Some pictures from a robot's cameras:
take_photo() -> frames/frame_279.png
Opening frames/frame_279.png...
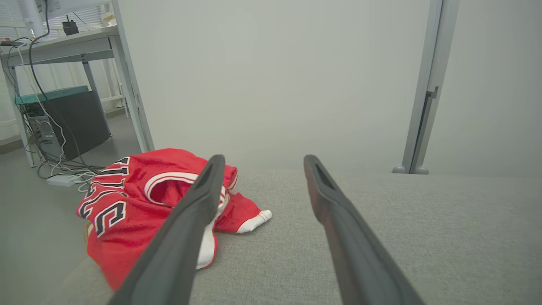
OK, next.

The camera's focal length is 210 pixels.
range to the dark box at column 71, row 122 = 1443mm
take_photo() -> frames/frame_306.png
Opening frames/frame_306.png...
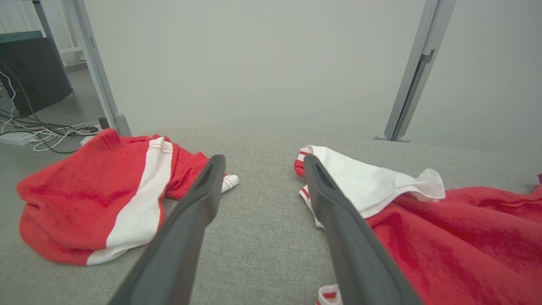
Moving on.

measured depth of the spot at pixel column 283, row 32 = 567mm
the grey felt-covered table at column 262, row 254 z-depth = 185mm
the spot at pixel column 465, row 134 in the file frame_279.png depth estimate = 617mm
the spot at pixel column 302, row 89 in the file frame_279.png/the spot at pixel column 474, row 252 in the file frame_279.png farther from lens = The spot at pixel column 302, row 89 in the file frame_279.png
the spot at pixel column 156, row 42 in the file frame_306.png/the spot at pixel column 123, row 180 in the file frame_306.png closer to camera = The spot at pixel column 123, row 180 in the file frame_306.png
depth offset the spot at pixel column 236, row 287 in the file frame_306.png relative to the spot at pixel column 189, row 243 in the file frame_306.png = 96mm
